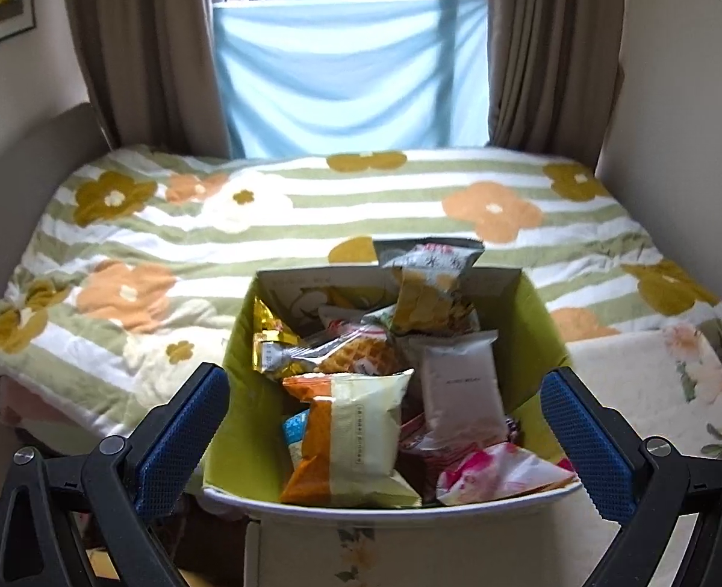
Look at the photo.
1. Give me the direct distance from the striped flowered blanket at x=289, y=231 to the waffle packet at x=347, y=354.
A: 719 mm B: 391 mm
A
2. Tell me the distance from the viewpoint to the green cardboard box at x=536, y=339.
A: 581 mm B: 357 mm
B
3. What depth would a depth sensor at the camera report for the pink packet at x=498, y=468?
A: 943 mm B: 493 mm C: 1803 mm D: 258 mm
D
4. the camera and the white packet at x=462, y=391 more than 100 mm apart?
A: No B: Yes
B
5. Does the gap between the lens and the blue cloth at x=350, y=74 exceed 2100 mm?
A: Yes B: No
B
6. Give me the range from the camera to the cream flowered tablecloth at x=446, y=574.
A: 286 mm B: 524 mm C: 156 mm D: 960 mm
A
